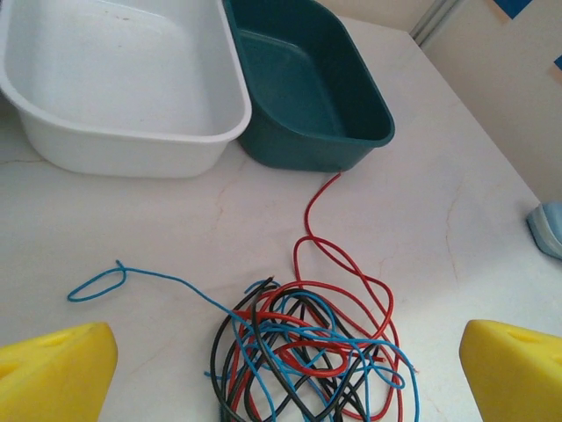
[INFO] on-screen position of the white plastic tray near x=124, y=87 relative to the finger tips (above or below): above
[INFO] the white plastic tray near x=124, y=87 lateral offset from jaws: 14.5 centimetres to the left
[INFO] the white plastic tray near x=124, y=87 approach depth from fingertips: 25.6 centimetres
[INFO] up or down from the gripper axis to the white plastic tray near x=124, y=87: up
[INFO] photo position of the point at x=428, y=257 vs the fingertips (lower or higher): higher
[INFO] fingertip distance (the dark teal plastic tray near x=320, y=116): 35.9 centimetres
